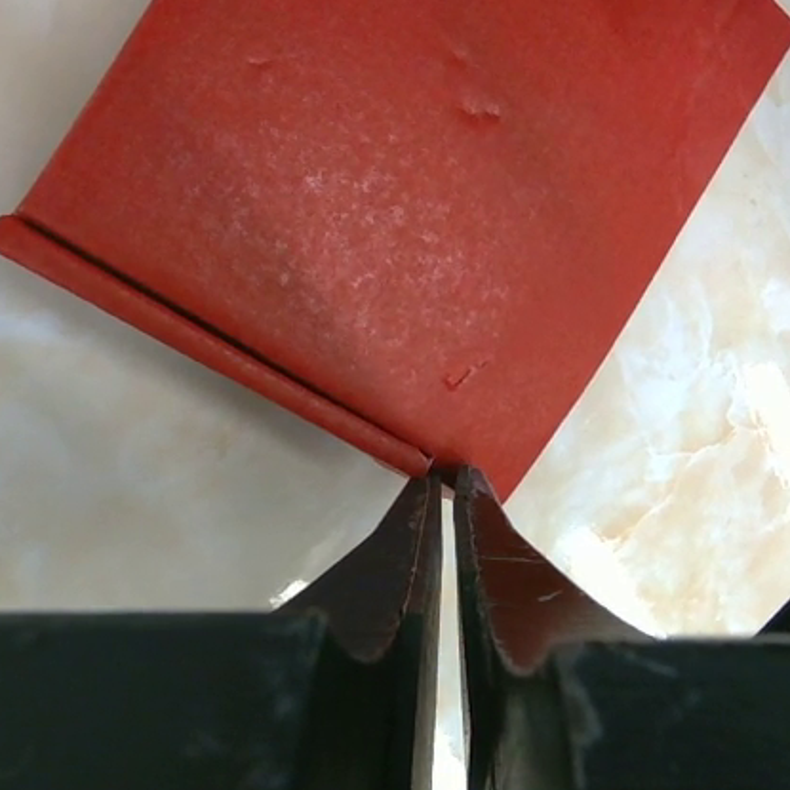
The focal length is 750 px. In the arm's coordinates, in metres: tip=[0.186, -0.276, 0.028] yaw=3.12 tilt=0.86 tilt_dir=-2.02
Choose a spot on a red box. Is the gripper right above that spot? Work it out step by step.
Red box: at (387, 174)
Where the gripper would land: (411, 471)
Gap right in the picture ≈ -0.014 m
Gap up in the picture ≈ 0.059 m
Picture right, in the arm's axes = (cos(yaw), sin(yaw)) = (cos(3.12), sin(3.12)) = (-1.000, 0.022)
Picture up, in the arm's axes = (-sin(yaw), cos(yaw)) = (-0.022, -1.000)
Move = gap right * picture right + gap up * picture up = -0.014 * (-1.000, 0.022) + 0.059 * (-0.022, -1.000) = (0.013, -0.059) m
New position = tip + move = (0.186, -0.276) + (0.013, -0.059) = (0.199, -0.335) m
Length of the move = sqrt(0.013^2 + (-0.059)^2) = 0.060 m
Lined up (within 0.02 m)? 0.060 >= 0.02, so no
